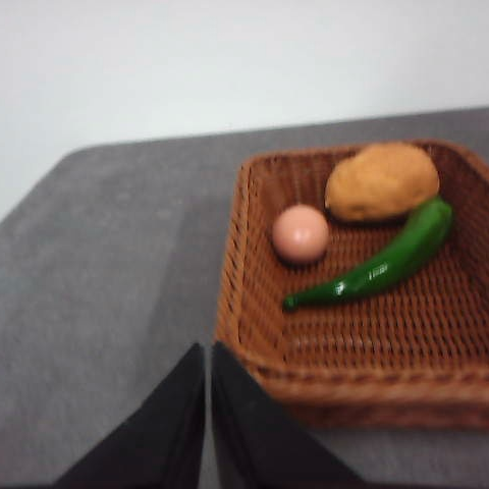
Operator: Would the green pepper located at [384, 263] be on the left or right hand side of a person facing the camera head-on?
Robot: Left
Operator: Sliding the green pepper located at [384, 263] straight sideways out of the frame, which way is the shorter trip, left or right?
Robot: Right
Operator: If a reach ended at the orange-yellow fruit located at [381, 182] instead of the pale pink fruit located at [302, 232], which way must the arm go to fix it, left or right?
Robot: Left
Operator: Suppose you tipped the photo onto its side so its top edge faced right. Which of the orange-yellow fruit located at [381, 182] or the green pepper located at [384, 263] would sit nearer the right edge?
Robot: The orange-yellow fruit
